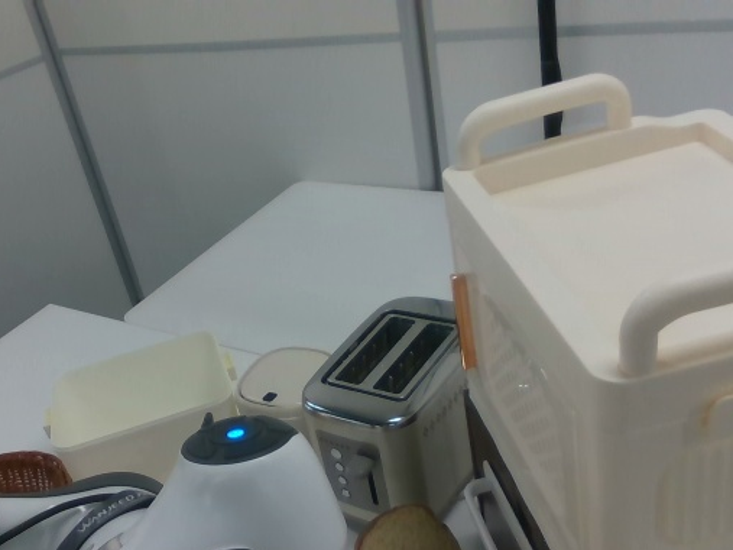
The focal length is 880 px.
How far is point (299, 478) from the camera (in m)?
0.511
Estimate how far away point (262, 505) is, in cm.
50.1
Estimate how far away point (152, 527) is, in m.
0.504
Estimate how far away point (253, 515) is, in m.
0.501
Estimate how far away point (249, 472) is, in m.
0.496
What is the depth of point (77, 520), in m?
0.566
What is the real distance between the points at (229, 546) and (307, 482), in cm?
5.8
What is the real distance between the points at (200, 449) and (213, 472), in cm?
2.3
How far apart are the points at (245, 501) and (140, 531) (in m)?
0.064
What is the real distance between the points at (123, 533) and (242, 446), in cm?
9.1
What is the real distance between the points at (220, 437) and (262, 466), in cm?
3.9
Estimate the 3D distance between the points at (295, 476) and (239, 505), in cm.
3.7
